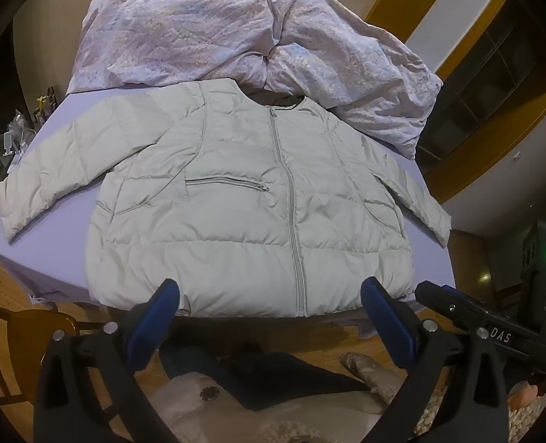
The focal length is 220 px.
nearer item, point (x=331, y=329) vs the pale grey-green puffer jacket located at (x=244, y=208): The pale grey-green puffer jacket located at (x=244, y=208).
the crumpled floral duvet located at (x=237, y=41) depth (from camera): 40.6 cm.
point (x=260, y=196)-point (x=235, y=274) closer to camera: Point (x=235, y=274).
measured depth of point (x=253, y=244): 28.8 cm.
